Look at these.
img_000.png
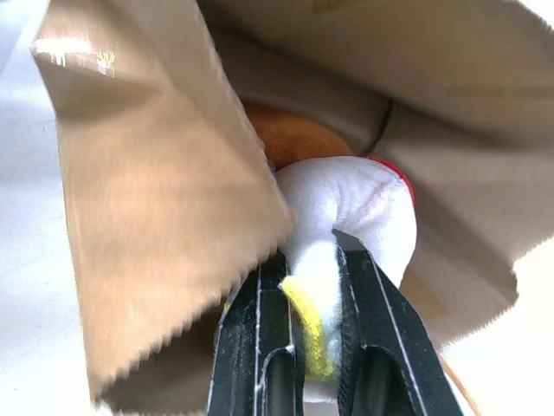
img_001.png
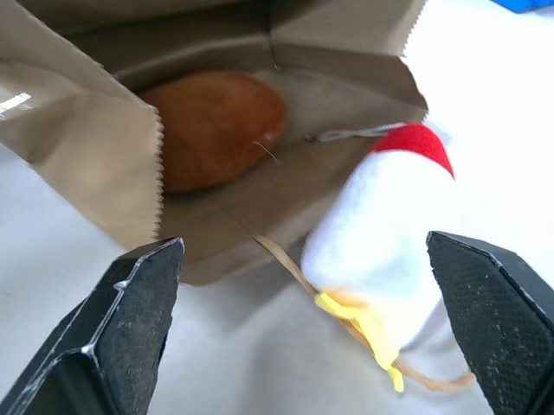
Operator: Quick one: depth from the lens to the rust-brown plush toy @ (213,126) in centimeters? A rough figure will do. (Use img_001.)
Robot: Estimated at 19 centimeters.
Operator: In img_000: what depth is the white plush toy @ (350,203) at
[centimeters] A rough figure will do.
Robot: Maybe 10 centimeters.
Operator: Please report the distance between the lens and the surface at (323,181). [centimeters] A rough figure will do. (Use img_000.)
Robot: About 10 centimeters.
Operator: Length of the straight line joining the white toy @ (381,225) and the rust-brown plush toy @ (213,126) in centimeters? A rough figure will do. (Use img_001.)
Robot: About 11 centimeters apart.
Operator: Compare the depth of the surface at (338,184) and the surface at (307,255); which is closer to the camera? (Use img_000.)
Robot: It's the surface at (307,255).
